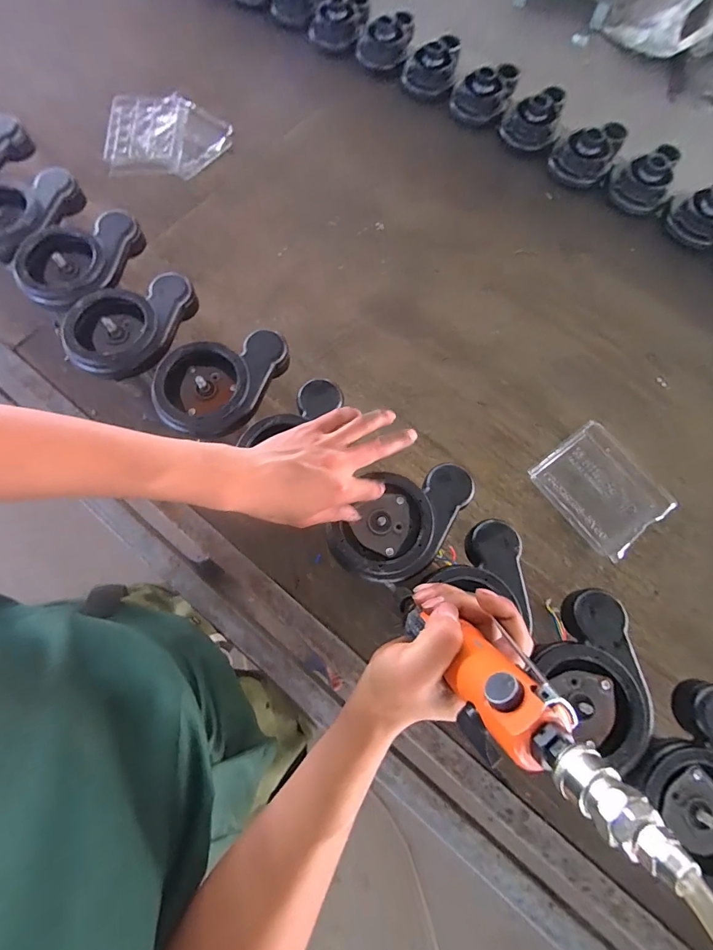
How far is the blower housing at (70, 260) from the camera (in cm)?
54.6
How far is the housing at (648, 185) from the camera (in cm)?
79.8
